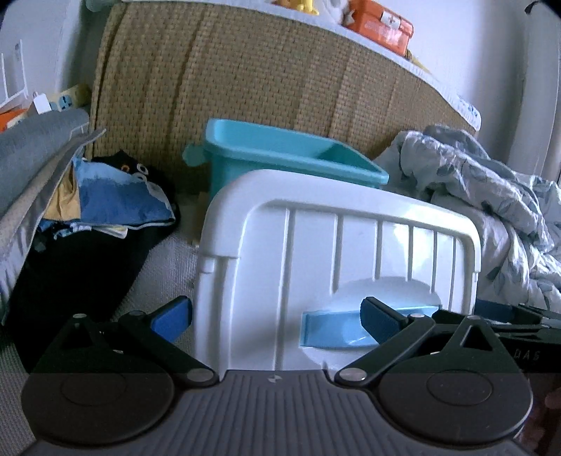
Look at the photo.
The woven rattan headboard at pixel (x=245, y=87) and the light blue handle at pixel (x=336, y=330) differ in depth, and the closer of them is the light blue handle.
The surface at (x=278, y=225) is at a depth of 0.160 m.
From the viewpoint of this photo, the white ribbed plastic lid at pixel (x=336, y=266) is 0.163 m away.
